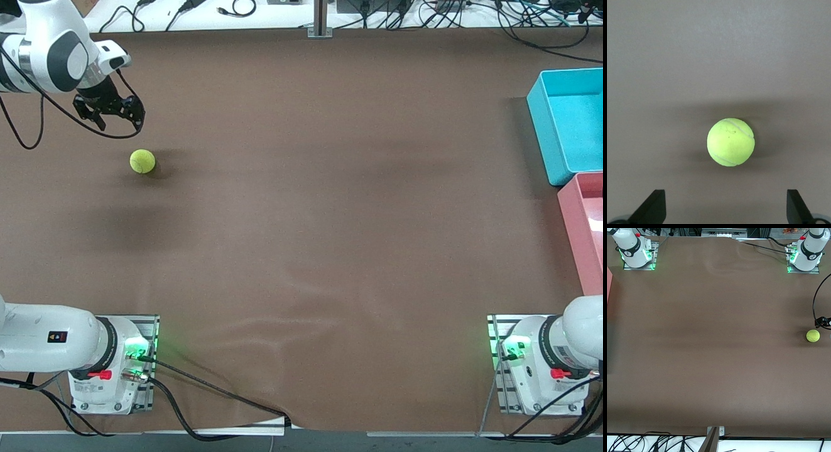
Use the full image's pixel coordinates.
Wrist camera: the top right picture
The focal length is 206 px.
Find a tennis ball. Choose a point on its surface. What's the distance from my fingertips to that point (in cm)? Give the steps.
Where the fingertips would meet: pixel (726, 193), depth ~ 16.4 cm
Tennis ball: pixel (730, 143), depth ~ 26.3 cm
Ahead = object depth - fingertip depth = 26.3 - 16.4 = 9.9 cm
Right of the fingertips ~ -0.1 cm
Down from the fingertips ~ -2.7 cm
Straight-line distance = sqrt(ahead**2 + right**2 + down**2) = sqrt(9.9**2 + (-0.1)**2 + (-2.7)**2) = 10.3 cm
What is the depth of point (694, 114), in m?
0.309
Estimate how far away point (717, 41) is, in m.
0.285
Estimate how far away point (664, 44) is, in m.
0.286
